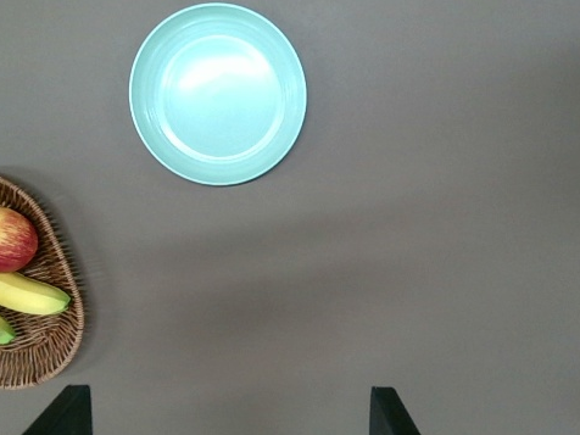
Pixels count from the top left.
depth of pixel 40,118 Approximately 534 mm
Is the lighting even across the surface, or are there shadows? The light is soft but uneven, with faint blurry shadows across the grey surface.
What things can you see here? A plate, a wicker basket, an apple, bananas and dark gripper tips.
Between pixel 55,239 and pixel 509,347, how much farther out is the latter? Approximately 96 mm
depth check: pixel 99,405 beyond pixel 135,118? Yes
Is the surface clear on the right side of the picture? Yes, it's bare there.
From this vantage point, how far off is the basket at 39,346? Approximately 581 mm
